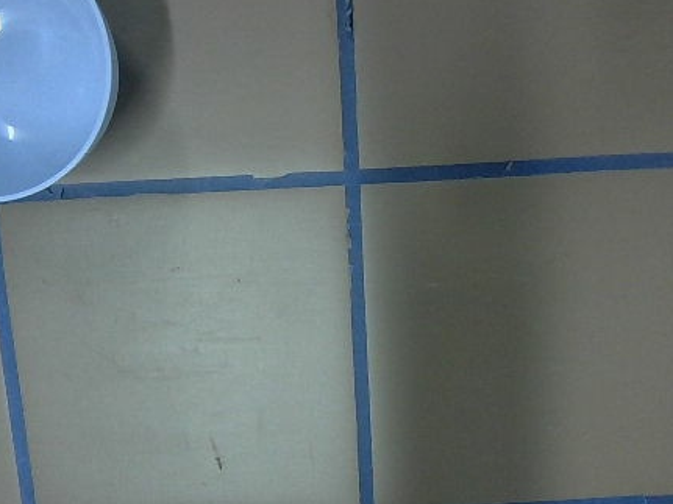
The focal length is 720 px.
Q1. Give me the depth of the spot at pixel (x=439, y=181). Measure in mm. Digits only.
A1. 472

Q2. Can you tell how far the spot at pixel (x=464, y=2) is from the camera? Measure in mm. Digits only.
A2. 455

Q3. Give me the direct distance from the spot at pixel (x=14, y=487) to the spot at pixel (x=644, y=365). Measure in mm. Digits only.
A3. 447

